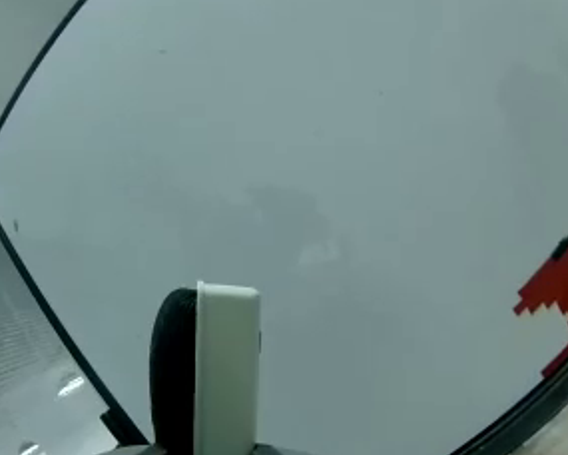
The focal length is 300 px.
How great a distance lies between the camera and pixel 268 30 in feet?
1.102

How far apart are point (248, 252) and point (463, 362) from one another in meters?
0.240

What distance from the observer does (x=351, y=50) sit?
1.039 ft

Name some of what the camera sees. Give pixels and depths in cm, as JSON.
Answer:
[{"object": "whiteboard", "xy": [371, 162], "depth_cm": 30.1}, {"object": "eraser", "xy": [206, 412], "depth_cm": 8.6}]

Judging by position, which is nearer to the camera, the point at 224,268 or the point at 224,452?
the point at 224,452

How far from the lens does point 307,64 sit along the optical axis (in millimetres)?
323

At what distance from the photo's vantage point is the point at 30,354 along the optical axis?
82.2 centimetres

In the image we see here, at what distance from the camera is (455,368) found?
264 millimetres

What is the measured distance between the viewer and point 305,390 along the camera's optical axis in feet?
0.928

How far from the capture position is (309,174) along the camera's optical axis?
0.309 metres

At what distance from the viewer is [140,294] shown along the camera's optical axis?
0.327 metres

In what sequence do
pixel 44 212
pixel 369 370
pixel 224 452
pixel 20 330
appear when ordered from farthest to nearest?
pixel 20 330
pixel 44 212
pixel 369 370
pixel 224 452

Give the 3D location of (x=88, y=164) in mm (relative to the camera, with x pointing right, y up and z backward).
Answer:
(-256, 98, -361)

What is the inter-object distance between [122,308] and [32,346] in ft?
3.250

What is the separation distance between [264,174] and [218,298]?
0.231m

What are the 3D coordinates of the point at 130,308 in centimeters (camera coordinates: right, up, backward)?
(-18.7, -9.4, -32.7)

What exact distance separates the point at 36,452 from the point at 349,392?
107.9 cm

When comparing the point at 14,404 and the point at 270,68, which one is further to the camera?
the point at 14,404
